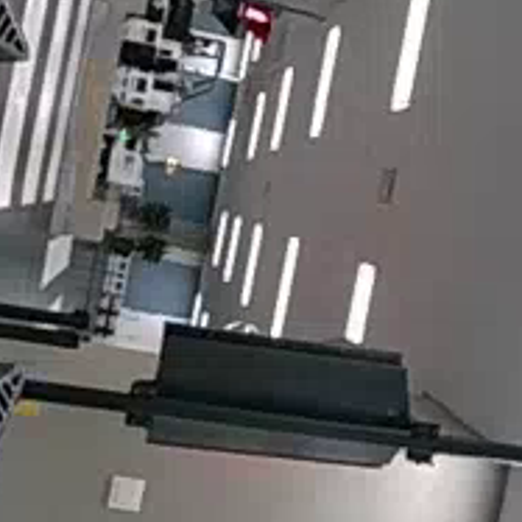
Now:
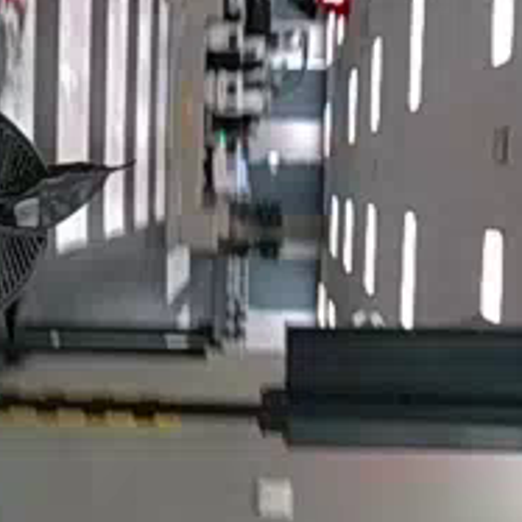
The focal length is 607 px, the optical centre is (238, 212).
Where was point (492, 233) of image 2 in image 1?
[366, 266]
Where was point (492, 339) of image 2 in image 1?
[354, 361]
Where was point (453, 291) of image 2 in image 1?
[322, 314]
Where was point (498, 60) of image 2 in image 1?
[396, 106]
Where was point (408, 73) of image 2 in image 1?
[313, 104]
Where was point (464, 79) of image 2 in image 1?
[363, 119]
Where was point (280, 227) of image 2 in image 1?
[167, 229]
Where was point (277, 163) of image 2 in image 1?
[174, 165]
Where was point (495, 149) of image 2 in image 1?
[380, 188]
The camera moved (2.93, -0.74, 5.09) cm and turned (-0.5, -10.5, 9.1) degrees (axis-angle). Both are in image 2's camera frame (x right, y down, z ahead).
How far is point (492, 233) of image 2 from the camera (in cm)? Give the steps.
Match in image 1: (366, 266)
Lens distortion: small
Without the rotation = (366, 266) rotated by (0.5, 10.5, -9.1) degrees = (495, 232)
Shift in x = 495 - 492 = 3 px, too small to triangulate
Estimated depth ~ 422.1 cm
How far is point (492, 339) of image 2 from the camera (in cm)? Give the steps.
Match in image 1: (354, 361)
Lens distortion: small
Without the rotation = (354, 361) rotated by (0.5, 10.5, -9.1) degrees = (498, 333)
Shift in x = 498 - 492 = 6 px, too small to triangulate
Estimated depth ~ 158.6 cm
